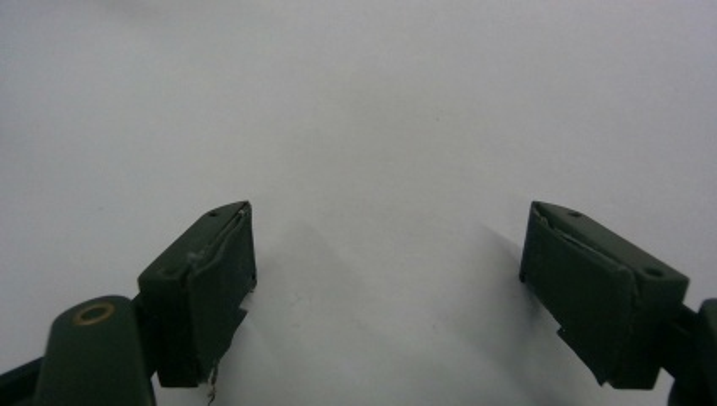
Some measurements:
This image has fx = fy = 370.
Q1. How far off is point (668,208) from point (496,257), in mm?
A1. 62 mm

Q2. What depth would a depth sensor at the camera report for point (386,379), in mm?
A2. 92 mm

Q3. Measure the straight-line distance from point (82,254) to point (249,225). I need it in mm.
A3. 61 mm

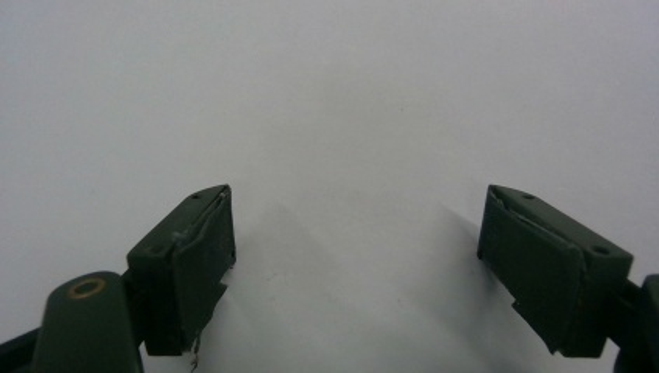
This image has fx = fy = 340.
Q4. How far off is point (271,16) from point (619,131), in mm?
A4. 156 mm

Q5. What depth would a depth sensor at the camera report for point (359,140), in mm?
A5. 124 mm

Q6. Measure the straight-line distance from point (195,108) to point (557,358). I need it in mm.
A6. 143 mm

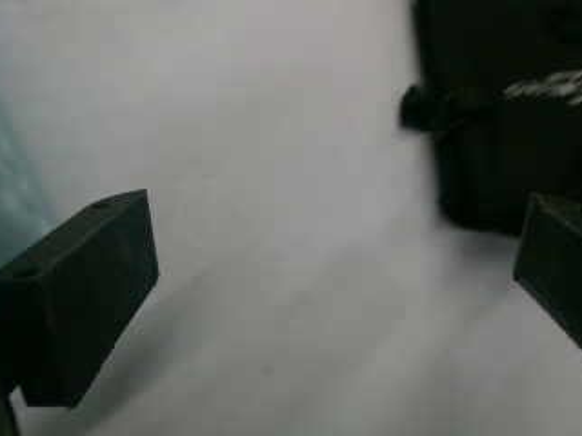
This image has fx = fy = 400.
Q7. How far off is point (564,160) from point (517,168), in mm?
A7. 12 mm

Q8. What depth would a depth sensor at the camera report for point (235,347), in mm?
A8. 113 mm

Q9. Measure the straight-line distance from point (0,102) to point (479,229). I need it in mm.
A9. 172 mm

